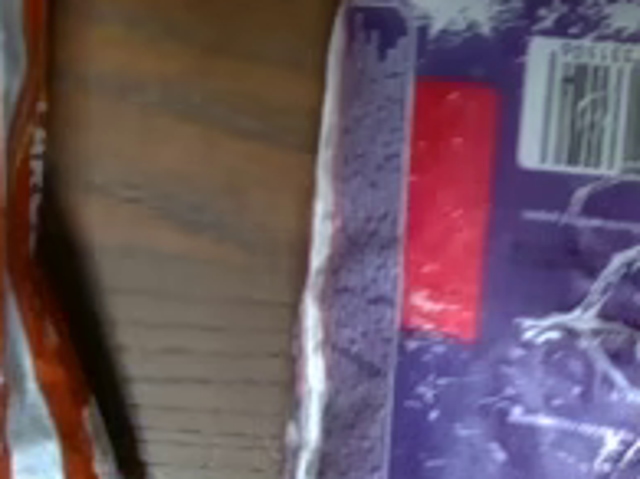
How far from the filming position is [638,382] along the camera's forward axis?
0.152m

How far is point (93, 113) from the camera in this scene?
19.8 cm

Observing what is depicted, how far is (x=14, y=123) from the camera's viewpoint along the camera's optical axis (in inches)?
6.77

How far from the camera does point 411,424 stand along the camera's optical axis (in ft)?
0.529

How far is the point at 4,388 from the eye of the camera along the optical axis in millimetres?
173

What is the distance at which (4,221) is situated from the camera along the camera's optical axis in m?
0.170

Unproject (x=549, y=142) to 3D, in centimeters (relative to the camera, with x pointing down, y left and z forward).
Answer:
(-1.4, -3.3, 15.1)

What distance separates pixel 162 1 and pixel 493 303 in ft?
0.280

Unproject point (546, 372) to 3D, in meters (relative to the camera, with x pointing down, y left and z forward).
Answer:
(0.020, -0.033, 0.154)

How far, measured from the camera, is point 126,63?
0.197 metres

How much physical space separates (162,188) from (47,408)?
46mm

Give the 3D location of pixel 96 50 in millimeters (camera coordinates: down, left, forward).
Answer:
(-34, 40, 196)

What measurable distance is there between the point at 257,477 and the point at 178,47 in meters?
0.085

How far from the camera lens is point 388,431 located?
16.5 cm

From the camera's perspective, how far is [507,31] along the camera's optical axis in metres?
0.150
